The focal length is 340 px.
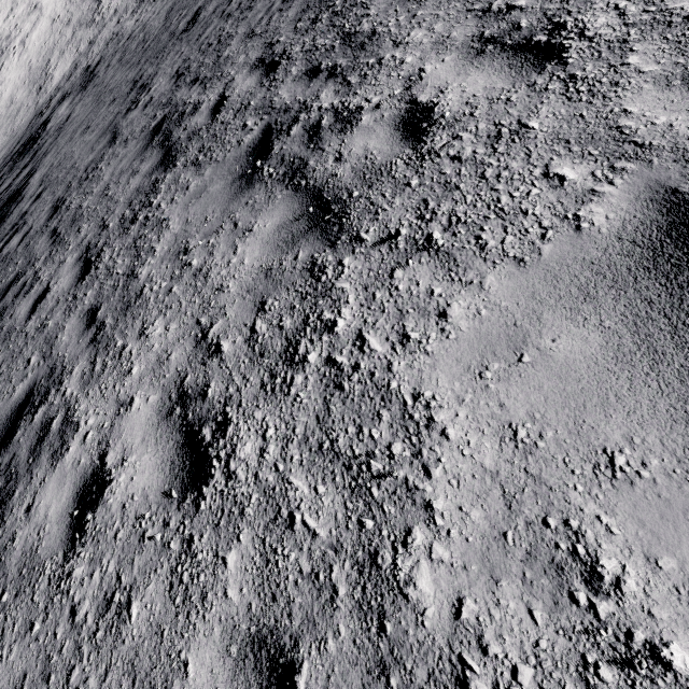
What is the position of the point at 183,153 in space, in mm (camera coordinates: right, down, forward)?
(-2473, -2936, 5293)

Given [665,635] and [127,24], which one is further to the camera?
[127,24]

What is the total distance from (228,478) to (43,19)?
44.9 metres

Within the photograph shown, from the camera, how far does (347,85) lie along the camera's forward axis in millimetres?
3867

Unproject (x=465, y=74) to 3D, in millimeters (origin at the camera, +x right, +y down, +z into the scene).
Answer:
(1071, -2385, 3047)

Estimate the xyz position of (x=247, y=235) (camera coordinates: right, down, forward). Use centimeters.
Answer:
(-96, -108, 340)

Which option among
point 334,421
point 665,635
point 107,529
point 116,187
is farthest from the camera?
point 116,187

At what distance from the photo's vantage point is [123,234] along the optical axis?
4902 millimetres

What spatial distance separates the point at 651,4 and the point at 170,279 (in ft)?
15.1

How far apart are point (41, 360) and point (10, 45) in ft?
140

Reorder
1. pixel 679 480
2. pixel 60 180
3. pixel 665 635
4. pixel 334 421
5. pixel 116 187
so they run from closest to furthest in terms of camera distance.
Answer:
pixel 665 635 < pixel 679 480 < pixel 334 421 < pixel 116 187 < pixel 60 180

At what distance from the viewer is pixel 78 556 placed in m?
2.44

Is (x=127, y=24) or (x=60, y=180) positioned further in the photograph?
(x=127, y=24)

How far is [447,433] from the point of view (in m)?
1.77

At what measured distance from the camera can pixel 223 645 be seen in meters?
1.76

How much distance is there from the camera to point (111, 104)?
1060 centimetres

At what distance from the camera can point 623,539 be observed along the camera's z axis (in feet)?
4.39

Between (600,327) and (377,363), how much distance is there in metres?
1.16

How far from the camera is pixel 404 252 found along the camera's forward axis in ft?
7.97

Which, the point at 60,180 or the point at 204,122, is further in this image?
the point at 60,180

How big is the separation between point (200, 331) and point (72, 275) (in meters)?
3.52

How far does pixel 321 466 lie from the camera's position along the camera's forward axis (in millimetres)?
1987

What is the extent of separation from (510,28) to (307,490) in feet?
13.7
